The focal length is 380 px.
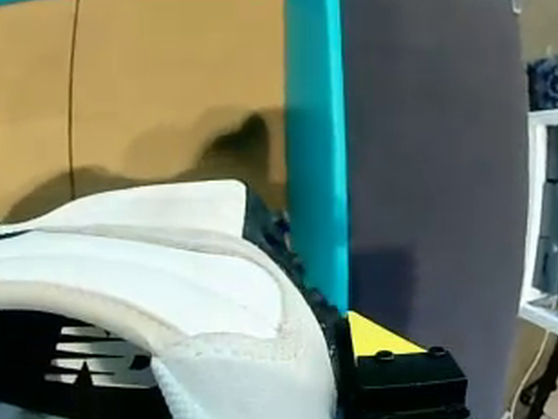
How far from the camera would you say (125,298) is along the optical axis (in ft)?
0.23

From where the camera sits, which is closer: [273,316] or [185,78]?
[273,316]

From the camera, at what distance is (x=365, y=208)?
1.253ft

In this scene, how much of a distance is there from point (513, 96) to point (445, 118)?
11.8 centimetres

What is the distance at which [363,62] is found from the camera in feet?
1.19

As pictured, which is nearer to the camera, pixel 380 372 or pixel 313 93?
pixel 380 372

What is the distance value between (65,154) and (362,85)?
0.988 feet

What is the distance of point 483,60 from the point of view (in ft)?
1.26

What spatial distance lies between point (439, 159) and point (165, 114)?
11.42 inches

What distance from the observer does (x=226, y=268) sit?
0.09 meters

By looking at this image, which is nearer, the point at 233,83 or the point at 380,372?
the point at 380,372

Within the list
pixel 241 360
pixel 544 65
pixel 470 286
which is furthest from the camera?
pixel 544 65

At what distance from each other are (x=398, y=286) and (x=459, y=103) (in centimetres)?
21.9

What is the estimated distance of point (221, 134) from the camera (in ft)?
1.12

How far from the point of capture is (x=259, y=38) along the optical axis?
1.096 feet

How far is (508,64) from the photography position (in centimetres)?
39.2

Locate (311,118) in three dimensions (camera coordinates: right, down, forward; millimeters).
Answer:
(23, -65, 266)

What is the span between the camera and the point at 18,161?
31.0 centimetres

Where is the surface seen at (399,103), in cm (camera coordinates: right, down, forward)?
(12.6, -11.1, 37.4)

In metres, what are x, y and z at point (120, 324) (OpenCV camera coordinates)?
(-0.032, 0.023, 0.070)

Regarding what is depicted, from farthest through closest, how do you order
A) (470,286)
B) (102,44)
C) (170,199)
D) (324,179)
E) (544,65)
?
(544,65) > (470,286) > (102,44) > (324,179) > (170,199)

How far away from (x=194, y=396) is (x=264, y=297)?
0.03 metres

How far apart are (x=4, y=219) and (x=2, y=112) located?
105 mm
